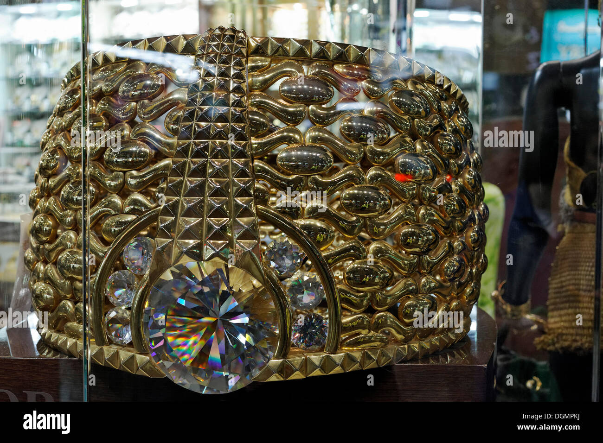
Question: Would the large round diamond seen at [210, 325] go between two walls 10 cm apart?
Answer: no

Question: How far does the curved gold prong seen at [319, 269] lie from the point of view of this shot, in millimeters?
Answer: About 1126 mm from the camera.

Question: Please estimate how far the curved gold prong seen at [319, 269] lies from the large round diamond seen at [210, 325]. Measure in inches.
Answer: It's about 8.5 in.

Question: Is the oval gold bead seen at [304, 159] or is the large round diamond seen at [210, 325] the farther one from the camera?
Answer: The farther one is the oval gold bead.

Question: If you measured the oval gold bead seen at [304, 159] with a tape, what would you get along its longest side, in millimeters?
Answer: Best guess, 85 mm.

